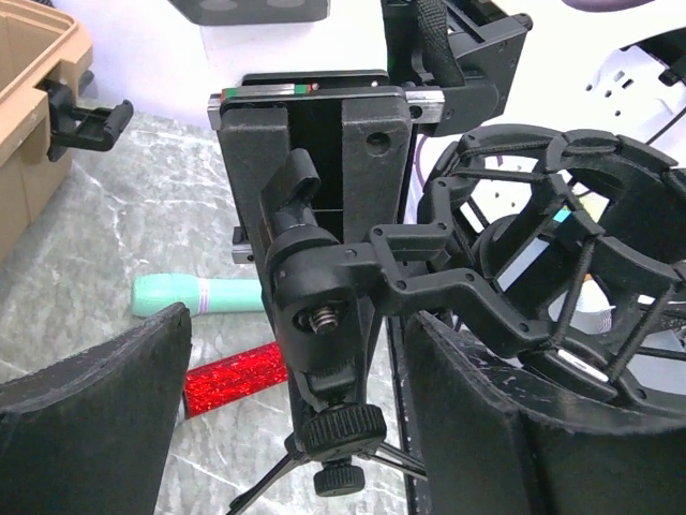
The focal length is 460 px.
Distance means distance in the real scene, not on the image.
The direct distance between the spot at 456,439 and the spot at 334,475 works out to 11.9 centimeters.
The spot at 285,410 and the spot at 92,89 are 53.0 centimeters apart.
The distance from the camera to the spot at 92,89 is 63.8 centimeters.
The range from the camera to the spot at 149,220 is 51.9 centimeters.
